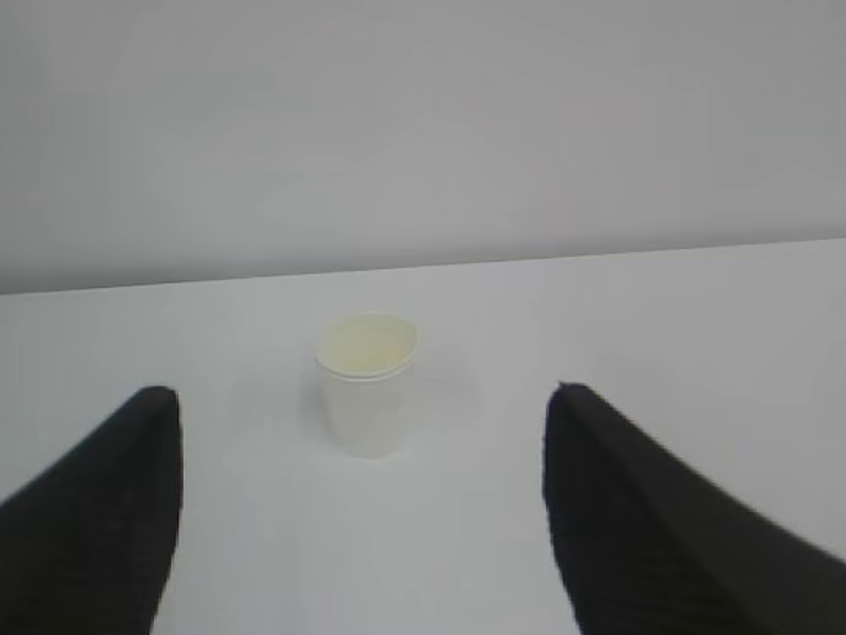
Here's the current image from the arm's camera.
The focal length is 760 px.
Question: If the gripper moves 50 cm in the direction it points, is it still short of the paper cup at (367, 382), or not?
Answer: no

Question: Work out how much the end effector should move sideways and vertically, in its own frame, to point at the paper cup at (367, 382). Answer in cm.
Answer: right: 0.8, then down: 18.7

